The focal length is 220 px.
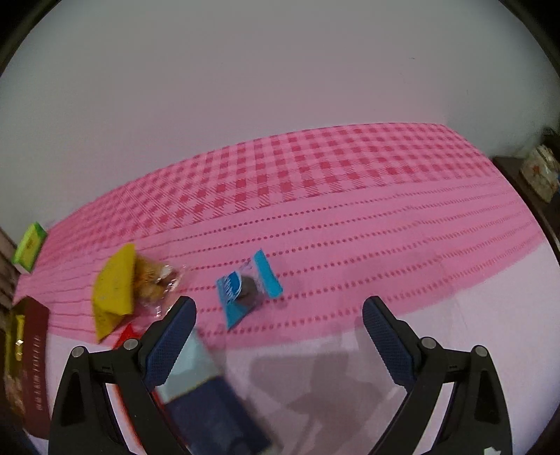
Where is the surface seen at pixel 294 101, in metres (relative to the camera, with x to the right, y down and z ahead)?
(0.024, -0.207, 0.281)

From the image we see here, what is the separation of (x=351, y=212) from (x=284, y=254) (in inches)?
3.03

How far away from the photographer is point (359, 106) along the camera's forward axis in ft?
0.951

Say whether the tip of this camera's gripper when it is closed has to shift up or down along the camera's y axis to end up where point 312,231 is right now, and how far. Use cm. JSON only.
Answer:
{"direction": "up", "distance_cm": 4.2}

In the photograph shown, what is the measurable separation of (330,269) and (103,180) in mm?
449

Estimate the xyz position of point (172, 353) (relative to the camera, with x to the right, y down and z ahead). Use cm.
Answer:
(-4.6, 5.0, 7.5)

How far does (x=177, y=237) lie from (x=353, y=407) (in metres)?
0.226

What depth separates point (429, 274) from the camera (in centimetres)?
14.6

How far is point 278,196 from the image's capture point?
0.228 meters

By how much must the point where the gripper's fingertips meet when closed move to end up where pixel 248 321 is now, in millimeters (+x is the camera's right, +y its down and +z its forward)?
(-24, 26, 22)

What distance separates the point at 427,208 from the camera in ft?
0.610

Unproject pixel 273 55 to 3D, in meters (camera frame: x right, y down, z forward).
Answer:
(-0.008, -0.253, 0.222)

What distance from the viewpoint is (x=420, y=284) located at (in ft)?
0.469

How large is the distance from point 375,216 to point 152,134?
0.350 metres

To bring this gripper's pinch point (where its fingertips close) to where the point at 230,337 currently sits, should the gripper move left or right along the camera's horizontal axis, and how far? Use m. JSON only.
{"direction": "left", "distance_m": 0.037}

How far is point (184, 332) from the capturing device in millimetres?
90

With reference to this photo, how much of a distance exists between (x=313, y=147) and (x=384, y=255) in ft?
0.612

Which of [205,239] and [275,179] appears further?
[275,179]

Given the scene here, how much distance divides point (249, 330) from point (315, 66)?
337 mm

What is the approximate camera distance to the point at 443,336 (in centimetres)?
11.3

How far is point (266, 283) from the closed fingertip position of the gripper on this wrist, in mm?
17

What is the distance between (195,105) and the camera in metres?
0.264

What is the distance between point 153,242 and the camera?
22.0cm

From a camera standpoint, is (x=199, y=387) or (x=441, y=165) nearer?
(x=199, y=387)

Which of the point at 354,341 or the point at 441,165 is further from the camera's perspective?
the point at 441,165

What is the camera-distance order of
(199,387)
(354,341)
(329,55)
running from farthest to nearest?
(329,55) → (354,341) → (199,387)

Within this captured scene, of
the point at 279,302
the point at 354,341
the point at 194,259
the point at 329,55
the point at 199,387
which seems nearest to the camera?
the point at 199,387
